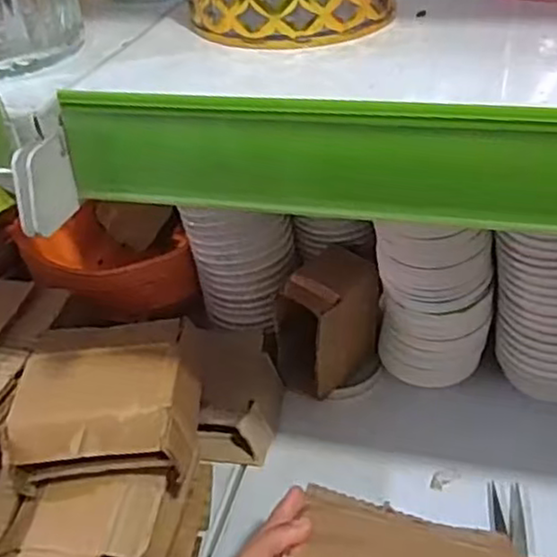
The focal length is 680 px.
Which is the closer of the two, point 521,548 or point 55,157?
point 55,157

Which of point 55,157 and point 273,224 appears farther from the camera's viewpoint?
point 273,224

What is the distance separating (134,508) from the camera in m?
0.442

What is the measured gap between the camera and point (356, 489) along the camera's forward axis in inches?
21.07

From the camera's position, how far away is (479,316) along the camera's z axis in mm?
540

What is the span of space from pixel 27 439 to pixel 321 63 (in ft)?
0.967

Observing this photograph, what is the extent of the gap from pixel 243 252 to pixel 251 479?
0.181m

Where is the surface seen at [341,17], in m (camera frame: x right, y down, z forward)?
(0.027, -0.112, 0.282)

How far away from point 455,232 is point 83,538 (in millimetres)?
316

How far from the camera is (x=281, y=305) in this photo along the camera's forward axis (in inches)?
22.06

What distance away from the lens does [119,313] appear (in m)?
0.603

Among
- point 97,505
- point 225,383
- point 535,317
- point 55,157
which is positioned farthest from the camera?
point 225,383

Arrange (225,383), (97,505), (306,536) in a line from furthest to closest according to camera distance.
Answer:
(225,383) > (97,505) > (306,536)

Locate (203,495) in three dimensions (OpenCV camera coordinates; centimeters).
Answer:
(-5.3, 15.4, 51.5)

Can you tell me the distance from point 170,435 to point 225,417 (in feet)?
0.455

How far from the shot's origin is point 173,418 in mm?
428

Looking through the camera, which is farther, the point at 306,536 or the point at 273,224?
the point at 273,224

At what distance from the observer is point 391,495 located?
0.525m

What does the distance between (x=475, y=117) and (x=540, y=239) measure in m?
0.249

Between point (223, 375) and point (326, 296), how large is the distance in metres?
0.112

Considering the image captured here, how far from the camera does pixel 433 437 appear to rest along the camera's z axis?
1.890 ft

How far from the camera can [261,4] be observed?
0.275m

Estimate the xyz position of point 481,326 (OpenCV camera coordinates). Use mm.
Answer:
(164, 38, 547)
